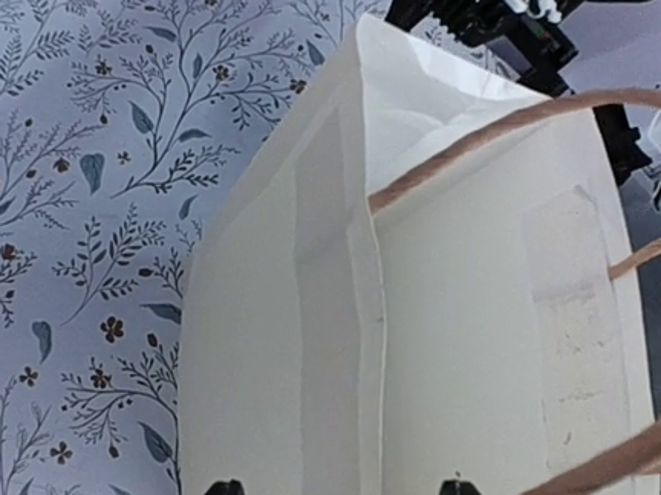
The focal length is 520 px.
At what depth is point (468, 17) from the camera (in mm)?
222

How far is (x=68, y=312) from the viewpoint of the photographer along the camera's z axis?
1.071ft

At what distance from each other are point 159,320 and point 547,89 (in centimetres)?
29.6

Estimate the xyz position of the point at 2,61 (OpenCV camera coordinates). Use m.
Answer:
(-0.271, -0.152, 0.353)

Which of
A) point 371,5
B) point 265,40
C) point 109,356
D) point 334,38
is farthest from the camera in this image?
point 371,5

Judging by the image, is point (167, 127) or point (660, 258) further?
point (660, 258)

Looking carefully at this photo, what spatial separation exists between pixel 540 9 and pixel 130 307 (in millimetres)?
325

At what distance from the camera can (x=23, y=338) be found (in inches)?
12.09

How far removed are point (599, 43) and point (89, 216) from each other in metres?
0.691

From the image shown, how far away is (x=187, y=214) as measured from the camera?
389 mm

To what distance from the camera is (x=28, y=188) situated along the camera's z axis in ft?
1.108

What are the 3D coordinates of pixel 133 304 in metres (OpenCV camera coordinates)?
(-0.139, 0.041, 0.349)

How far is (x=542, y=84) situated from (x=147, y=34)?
1.106ft

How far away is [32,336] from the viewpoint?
31.0 centimetres

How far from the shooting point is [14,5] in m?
0.371

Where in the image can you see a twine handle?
(591,471)

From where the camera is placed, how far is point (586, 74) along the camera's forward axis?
699 mm

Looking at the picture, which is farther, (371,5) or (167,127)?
(371,5)
